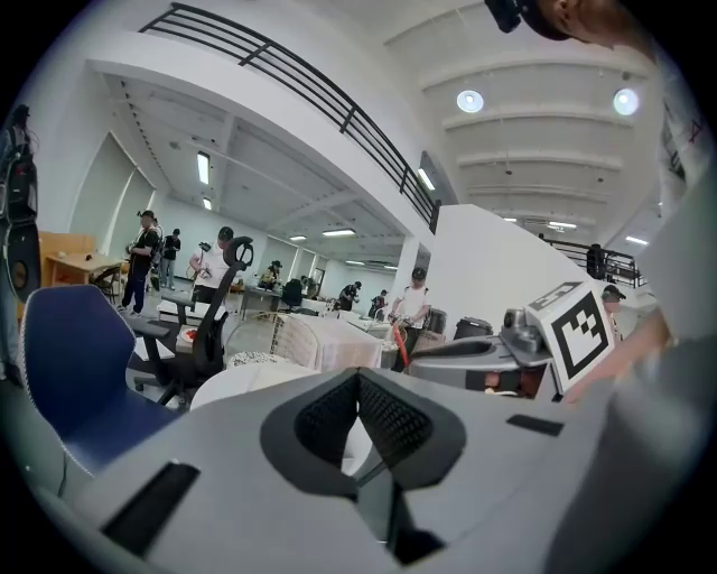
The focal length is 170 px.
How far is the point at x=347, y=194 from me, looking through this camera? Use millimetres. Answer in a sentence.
From the lens, the point at x=347, y=194 is about 2542 millimetres away.
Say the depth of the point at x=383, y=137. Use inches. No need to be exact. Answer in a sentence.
In camera coordinates, the point at x=383, y=137 has a depth of 89 inches.
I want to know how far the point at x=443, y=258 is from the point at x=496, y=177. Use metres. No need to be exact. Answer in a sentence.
The Euclidean distance from the point at x=443, y=258 to the point at x=496, y=177 measures 4.21 metres.
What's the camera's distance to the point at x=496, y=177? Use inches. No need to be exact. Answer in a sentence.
The distance between the lens and the point at x=496, y=177 is 164 inches.
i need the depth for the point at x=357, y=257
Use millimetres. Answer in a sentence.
The point at x=357, y=257 lies at roughly 5544 millimetres from the camera.
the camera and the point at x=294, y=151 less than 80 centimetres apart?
no
